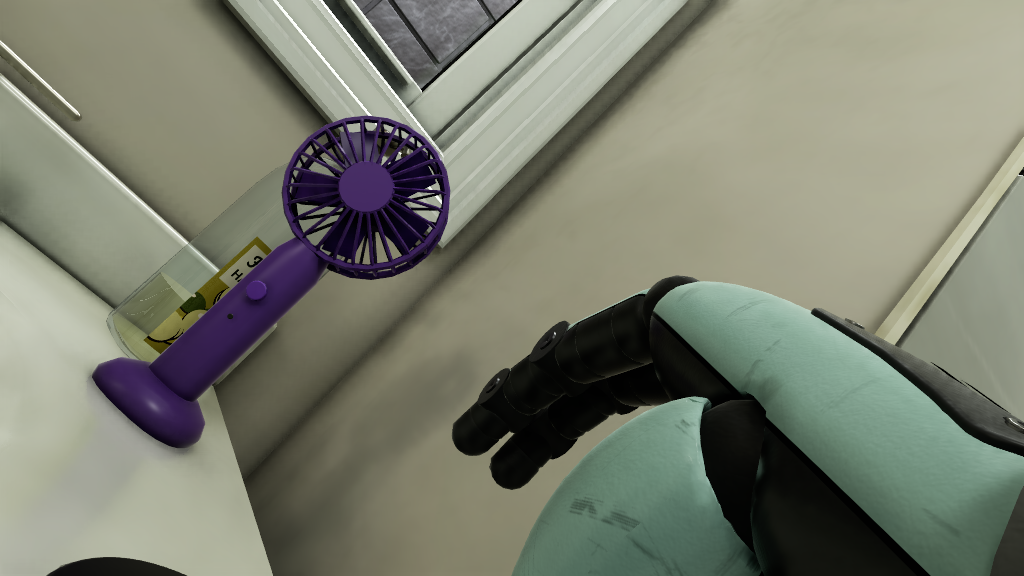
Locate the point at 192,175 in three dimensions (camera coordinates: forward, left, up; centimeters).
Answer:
(51.0, 25.4, 9.0)

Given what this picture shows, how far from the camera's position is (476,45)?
0.623 m

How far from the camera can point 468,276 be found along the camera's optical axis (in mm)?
600

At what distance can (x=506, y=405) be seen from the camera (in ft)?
0.525

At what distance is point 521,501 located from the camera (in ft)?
1.168

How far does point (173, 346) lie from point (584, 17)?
508mm

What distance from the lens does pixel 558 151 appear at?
675 millimetres

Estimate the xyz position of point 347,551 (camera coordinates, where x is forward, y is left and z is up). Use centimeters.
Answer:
(41.5, 10.6, -17.0)

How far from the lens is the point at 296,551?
44.8 centimetres

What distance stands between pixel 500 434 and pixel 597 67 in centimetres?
57.2

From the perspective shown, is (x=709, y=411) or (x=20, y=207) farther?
(x=20, y=207)

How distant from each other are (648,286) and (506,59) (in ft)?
1.069

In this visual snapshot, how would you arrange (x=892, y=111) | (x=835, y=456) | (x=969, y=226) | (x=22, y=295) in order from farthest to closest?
(x=892, y=111), (x=22, y=295), (x=969, y=226), (x=835, y=456)

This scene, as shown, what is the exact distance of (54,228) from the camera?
17.91 inches

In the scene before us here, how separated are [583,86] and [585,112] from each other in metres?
0.034

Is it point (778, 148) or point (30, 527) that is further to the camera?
point (778, 148)

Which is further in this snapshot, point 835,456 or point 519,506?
point 519,506

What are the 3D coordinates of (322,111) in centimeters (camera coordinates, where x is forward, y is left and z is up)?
(53.9, 15.9, 14.8)

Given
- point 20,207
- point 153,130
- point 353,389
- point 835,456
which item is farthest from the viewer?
point 353,389

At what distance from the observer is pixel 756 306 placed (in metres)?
0.094

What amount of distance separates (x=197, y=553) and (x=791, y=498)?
0.830ft

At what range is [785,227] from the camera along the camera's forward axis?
389mm

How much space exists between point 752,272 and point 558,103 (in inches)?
13.24
